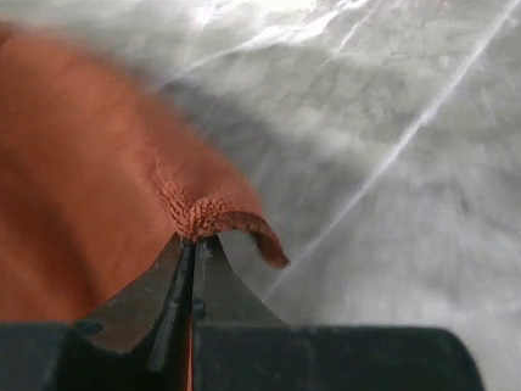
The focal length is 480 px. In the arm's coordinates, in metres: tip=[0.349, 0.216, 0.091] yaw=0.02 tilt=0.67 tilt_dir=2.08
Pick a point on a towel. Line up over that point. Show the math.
Towel: at (28, 177)
Going straight down, the gripper lands at: (268, 168)
Gap right in the picture ≈ -0.129 m
Gap up in the picture ≈ -0.013 m
Picture right, in the arm's axes = (cos(yaw), sin(yaw)) = (cos(0.02), sin(0.02)) = (1.000, 0.020)
Picture up, in the arm's axes = (-sin(yaw), cos(yaw)) = (-0.020, 1.000)
Move = gap right × picture right + gap up × picture up = -0.129 × (1.000, 0.020) + (-0.013) × (-0.020, 1.000) = (-0.129, -0.016) m
Target = tip + move = (0.349, 0.216) + (-0.129, -0.016) = (0.220, 0.200) m
Distance to move = √((-0.129)² + (-0.016)²) = 0.130 m
Lined up before the move (within 0.02 m)? 0.130 ≥ 0.02, so no
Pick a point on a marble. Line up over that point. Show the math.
Marble: at (380, 49)
Going straight down, the gripper lands at: (268, 168)
Gap right in the picture ≈ 0.045 m
Gap up in the picture ≈ 0.055 m
Picture right, in the arm's axes = (cos(yaw), sin(yaw)) = (cos(0.02), sin(0.02)) = (1.000, 0.020)
Picture up, in the arm's axes = (-sin(yaw), cos(yaw)) = (-0.020, 1.000)
Move = gap right × picture right + gap up × picture up = 0.045 × (1.000, 0.020) + 0.055 × (-0.020, 1.000) = (0.044, 0.056) m
Target = tip + move = (0.349, 0.216) + (0.044, 0.056) = (0.393, 0.272) m
Distance to move = √(0.044² + 0.056²) = 0.071 m
Lined up before the move (within 0.02 m)? 0.071 ≥ 0.02, so no
